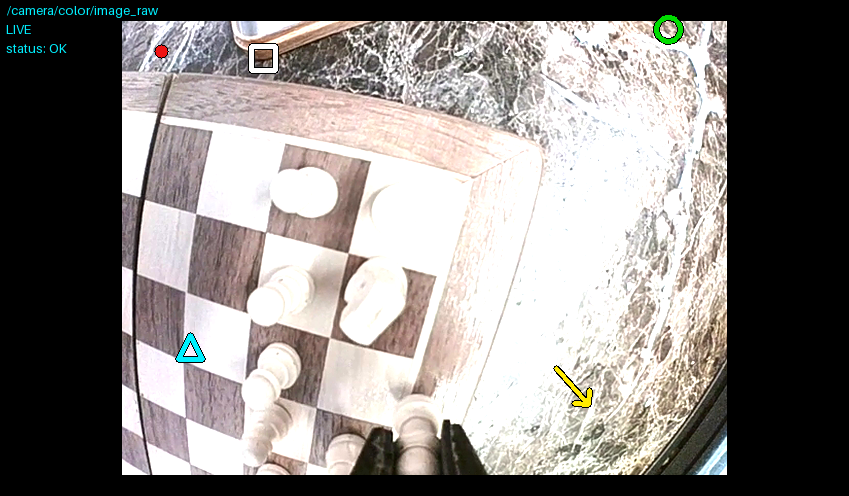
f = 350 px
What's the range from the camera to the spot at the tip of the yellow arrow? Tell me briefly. The spot at the tip of the yellow arrow sits about 0.150 metres away.
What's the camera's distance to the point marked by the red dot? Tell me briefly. I'd say 0.123 metres.
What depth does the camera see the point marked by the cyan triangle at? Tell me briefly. Maybe 0.115 metres.
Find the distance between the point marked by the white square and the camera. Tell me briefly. 0.125 metres.
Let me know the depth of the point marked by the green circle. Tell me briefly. Estimated at 0.128 metres.
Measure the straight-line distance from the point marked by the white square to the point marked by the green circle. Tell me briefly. Best guess: 0.197 metres.
